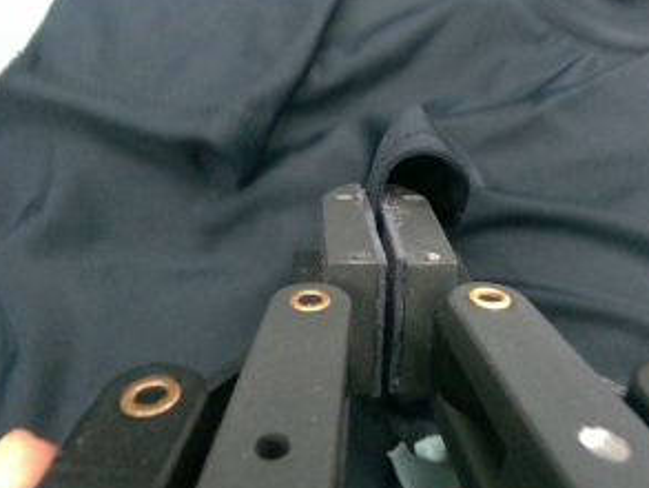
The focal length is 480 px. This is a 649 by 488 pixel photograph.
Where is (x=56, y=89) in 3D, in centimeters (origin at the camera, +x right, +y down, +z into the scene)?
(-7.0, -4.0, 12.5)

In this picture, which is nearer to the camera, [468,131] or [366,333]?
[366,333]

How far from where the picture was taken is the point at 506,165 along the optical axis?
0.457 ft

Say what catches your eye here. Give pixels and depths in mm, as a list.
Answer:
- shirt (145, 105): 125 mm

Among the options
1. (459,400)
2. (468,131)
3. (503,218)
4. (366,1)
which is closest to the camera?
(459,400)

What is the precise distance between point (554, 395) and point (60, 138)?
13.6cm

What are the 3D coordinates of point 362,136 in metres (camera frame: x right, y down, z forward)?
(0.012, -0.033, 0.147)

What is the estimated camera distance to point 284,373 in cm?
6.2

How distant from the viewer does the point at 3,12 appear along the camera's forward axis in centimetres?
12.9

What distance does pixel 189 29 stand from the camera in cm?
14.6

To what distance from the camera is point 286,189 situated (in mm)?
139

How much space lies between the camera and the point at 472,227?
4.75 inches

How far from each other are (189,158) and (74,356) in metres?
0.06

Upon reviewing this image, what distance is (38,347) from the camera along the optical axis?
5.03 inches

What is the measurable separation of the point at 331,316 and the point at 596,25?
6.47 inches

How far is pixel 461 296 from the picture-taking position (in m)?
0.08

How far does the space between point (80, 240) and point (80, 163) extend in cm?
2.2
